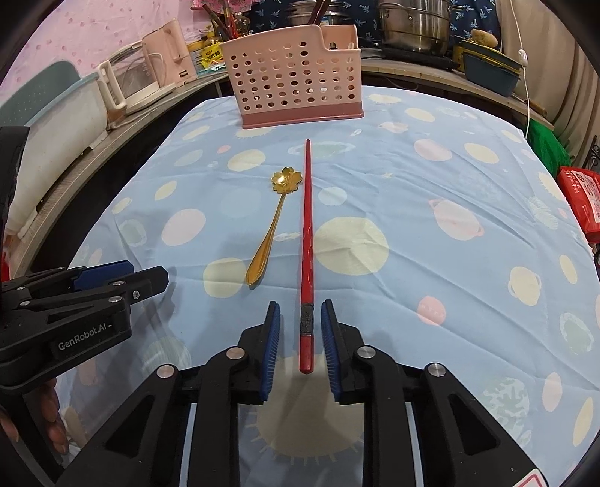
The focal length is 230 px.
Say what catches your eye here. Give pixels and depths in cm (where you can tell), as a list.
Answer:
- kettle (131, 82)
- red bag (581, 198)
- blue spotted tablecloth (431, 262): 14.2 cm
- blue container (488, 71)
- gold flower-bowl spoon (269, 232): 17.7 cm
- pink perforated utensil holder (296, 78): 24.6 cm

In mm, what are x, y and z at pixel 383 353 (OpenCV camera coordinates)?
(29, 36, 74)

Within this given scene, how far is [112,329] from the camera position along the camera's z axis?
0.242 feet

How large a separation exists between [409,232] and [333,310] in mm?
93

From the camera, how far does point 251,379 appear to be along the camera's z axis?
0.07 m

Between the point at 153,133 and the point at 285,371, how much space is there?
0.71m

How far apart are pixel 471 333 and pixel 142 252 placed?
275 millimetres

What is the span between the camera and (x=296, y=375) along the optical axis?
11.5 centimetres

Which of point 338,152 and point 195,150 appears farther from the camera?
point 195,150

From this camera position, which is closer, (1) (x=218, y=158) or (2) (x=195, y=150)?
(1) (x=218, y=158)

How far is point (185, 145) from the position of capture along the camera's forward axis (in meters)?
0.32

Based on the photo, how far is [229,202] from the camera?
208 millimetres

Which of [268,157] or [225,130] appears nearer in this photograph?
[268,157]

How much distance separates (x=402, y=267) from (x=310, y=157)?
6.00 inches

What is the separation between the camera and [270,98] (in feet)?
0.90

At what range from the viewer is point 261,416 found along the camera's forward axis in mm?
102

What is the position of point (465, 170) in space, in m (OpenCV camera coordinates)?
(0.177, -0.088, 0.194)

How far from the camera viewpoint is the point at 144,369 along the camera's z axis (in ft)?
0.40
